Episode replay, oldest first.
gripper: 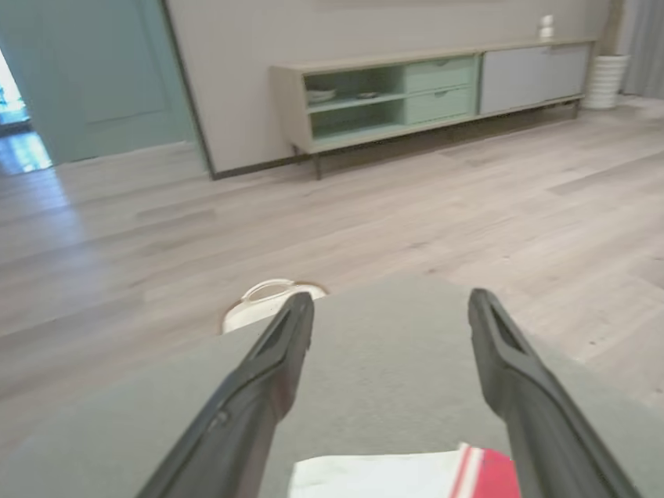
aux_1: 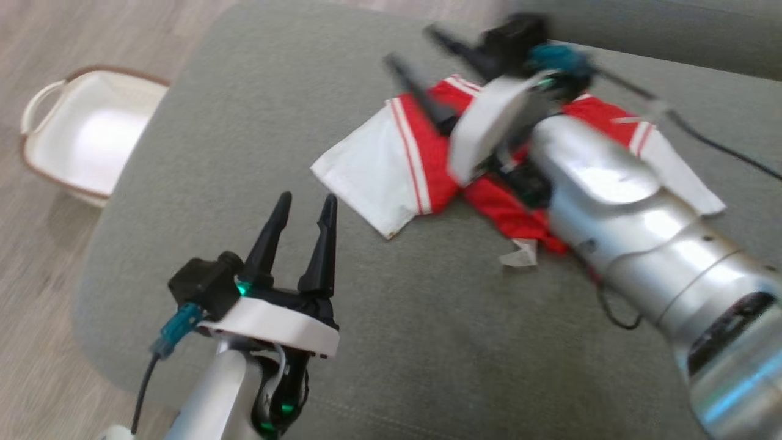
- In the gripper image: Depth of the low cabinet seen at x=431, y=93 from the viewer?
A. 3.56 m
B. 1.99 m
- B
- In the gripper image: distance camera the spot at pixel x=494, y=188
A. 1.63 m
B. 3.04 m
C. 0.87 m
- A
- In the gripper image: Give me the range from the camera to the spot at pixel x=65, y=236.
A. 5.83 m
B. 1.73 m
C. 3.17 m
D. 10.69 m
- B
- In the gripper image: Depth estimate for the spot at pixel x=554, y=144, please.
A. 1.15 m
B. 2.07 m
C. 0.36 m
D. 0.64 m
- B
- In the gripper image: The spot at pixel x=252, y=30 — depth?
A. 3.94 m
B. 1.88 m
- B
